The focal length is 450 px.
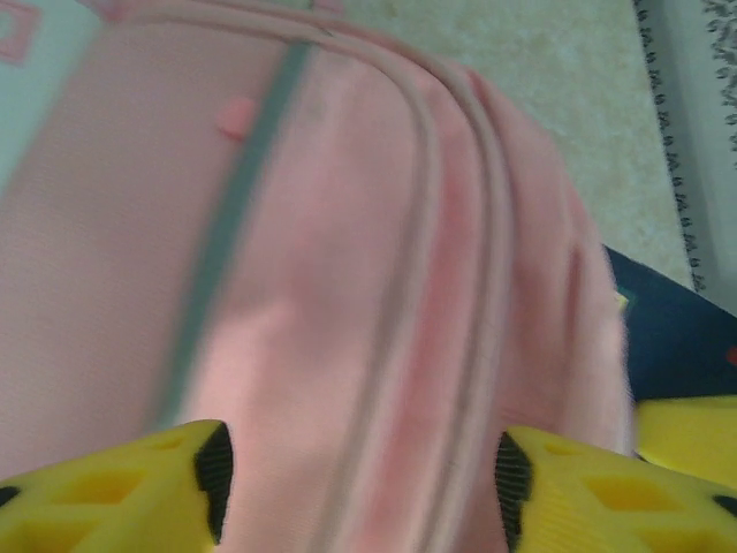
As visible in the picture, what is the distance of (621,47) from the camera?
21.79 inches

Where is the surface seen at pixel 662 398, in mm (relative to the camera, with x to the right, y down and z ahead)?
(99, 39, 147)

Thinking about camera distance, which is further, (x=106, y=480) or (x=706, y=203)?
(x=706, y=203)

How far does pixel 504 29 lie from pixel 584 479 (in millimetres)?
513

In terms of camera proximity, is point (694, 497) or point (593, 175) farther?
point (593, 175)

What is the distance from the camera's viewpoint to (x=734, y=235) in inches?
23.36

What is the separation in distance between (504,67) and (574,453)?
1.568 ft

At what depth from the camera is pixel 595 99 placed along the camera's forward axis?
0.526 meters

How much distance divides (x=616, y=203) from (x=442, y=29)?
0.285m

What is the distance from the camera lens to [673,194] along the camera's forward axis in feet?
1.898

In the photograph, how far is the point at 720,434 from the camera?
0.416 feet

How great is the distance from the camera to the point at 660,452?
13.5cm

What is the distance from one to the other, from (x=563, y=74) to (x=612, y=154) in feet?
0.366

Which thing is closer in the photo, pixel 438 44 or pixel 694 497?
pixel 694 497

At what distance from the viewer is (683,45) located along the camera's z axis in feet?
1.951

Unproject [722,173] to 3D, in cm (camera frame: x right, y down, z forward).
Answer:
(47.6, -14.1, 58.9)

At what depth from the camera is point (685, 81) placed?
0.600 metres
